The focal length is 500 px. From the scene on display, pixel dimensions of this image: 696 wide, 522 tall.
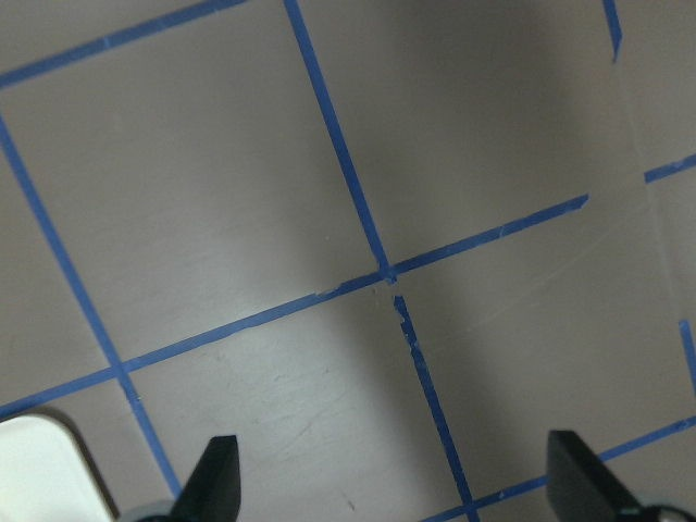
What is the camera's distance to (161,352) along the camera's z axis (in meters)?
0.452

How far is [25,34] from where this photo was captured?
40.3 centimetres

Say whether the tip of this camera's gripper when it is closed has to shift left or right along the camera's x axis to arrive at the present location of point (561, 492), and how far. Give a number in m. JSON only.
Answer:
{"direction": "right", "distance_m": 0.044}

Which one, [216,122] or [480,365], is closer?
[216,122]

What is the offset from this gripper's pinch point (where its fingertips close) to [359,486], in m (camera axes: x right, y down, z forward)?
(-0.004, 0.157, 0.324)

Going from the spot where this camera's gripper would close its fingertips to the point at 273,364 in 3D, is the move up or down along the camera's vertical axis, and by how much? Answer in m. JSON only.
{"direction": "down", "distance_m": 0.035}

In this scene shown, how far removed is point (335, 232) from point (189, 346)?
16.6 centimetres

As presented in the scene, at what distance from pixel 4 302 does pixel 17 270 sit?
32 mm

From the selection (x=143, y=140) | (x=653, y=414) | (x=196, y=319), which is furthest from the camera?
(x=653, y=414)

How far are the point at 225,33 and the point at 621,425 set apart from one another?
1.670ft

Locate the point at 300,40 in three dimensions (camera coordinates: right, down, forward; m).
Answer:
(-0.041, -0.183, 0.415)

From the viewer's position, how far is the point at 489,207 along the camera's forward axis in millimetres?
447

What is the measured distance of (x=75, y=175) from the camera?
0.423 metres

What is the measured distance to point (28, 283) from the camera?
0.435 metres

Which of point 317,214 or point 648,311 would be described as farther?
point 648,311

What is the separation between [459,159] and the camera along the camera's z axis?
1.439 feet

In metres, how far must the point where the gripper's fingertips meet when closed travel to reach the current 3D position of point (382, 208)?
0.301

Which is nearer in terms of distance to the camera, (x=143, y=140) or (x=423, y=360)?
(x=143, y=140)

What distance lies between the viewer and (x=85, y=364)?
449 millimetres

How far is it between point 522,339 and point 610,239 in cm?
12.1

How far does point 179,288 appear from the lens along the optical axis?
0.443m

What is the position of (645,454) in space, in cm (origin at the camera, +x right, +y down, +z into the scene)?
(29.0, 18.8, 49.6)

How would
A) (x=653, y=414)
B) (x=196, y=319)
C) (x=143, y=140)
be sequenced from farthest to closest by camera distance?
(x=653, y=414) > (x=196, y=319) > (x=143, y=140)

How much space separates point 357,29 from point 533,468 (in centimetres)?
43.5

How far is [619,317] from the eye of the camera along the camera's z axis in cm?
47.1

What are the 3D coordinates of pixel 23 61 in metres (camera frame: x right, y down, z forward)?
(-0.265, -0.163, 0.406)

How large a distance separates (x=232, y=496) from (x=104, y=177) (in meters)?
0.362
